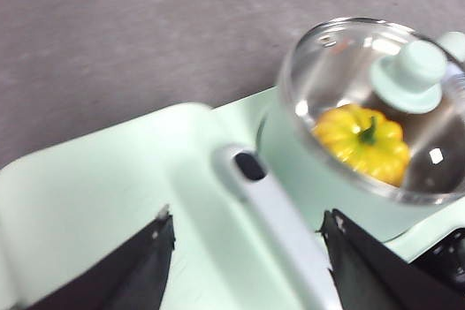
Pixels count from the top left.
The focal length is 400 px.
if the hand moves 9cm straight ahead, does it still fall short of the griddle cover seen at (95,207)
(yes/no)

Yes.

Find the left/right offset of the griddle cover seen at (95,207) relative to the tips of the gripper. Round it.

10cm to the left.

